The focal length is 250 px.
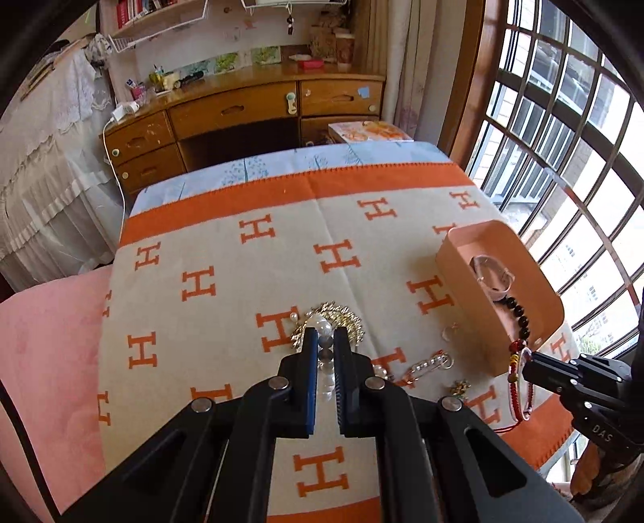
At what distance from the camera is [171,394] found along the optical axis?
203mm

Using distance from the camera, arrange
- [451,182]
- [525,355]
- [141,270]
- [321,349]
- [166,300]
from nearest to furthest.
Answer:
1. [321,349]
2. [525,355]
3. [166,300]
4. [141,270]
5. [451,182]

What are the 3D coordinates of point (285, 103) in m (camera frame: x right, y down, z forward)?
(-0.128, -0.631, 0.758)

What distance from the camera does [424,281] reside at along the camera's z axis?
27.9 centimetres

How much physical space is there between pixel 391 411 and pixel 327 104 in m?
1.001

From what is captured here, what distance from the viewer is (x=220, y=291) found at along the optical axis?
273mm

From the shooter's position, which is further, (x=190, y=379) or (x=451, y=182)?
(x=451, y=182)

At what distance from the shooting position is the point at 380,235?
31.8 centimetres

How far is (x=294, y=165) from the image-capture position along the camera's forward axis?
1.369 feet

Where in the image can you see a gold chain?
(338, 316)

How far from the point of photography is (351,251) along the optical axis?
303mm

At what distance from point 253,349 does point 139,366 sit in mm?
147

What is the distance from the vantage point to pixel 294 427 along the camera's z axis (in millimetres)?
65

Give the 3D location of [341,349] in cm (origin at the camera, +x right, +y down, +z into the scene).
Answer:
(0.9, 3.2, 10.0)

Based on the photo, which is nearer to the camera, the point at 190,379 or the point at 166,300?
the point at 190,379

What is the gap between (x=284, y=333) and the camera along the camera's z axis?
0.807 feet

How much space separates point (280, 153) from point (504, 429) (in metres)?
0.562

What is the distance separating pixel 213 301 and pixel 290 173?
0.816 ft
